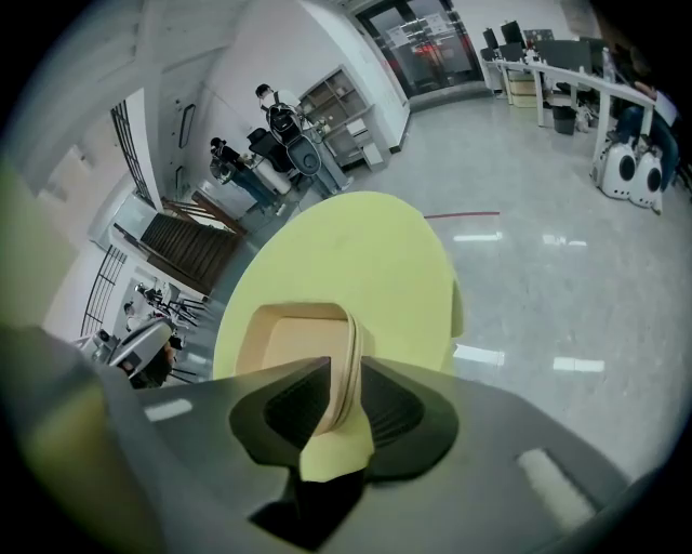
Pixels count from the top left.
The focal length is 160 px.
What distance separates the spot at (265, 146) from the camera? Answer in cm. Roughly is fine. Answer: 190cm.
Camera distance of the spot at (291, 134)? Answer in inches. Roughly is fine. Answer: 54in.
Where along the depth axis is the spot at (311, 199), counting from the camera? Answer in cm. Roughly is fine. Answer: 204cm.
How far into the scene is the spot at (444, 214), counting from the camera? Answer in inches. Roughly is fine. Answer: 40in.
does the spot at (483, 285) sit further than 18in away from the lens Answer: Yep.
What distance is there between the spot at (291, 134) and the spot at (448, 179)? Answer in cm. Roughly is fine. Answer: 164cm.
